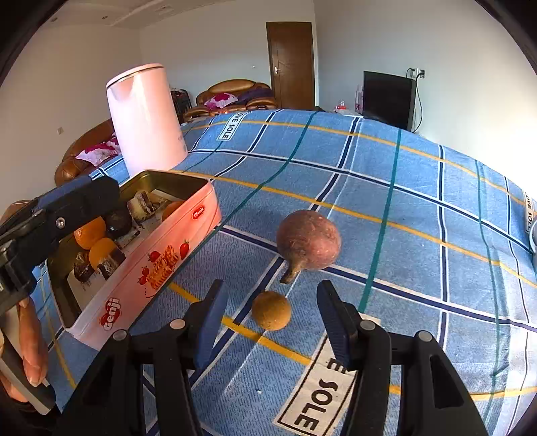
Q: How wide should I open the fingers to get around the small round brown fruit @ (x=271, y=310)?
A: approx. 2.7 cm
Q: What's the distance to the small round brown fruit @ (x=271, y=310) from the camera position?
A: approx. 12.3 cm
Q: The blue checked cloth or the larger reddish-brown fruit @ (x=308, y=244): which one is nearer the camera?
A: the larger reddish-brown fruit
Q: how far away is the pink tin @ (x=148, y=265) from the small round brown fruit @ (x=271, y=310)
A: approx. 10.6 cm
